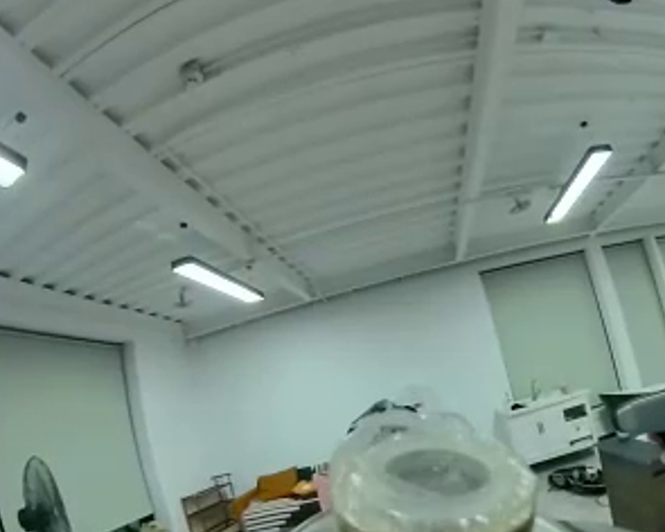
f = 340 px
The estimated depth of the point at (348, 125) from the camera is 2.19 meters.
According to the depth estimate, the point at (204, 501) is 3.70 meters from the camera.
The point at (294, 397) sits 4.25 meters from the camera.
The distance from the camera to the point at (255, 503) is 3.45 meters.
